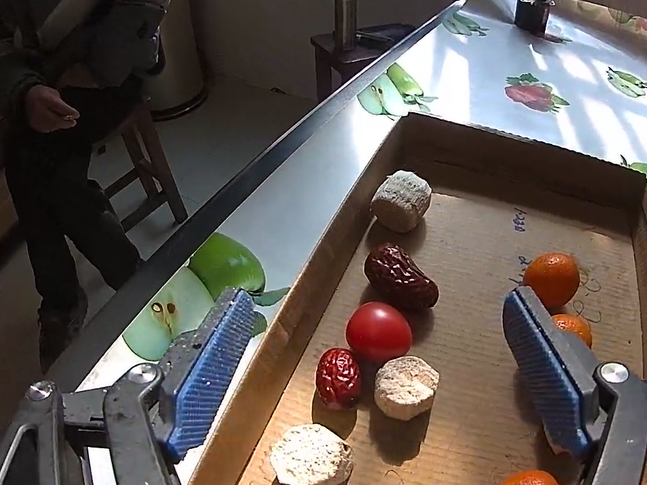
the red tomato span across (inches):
1.2
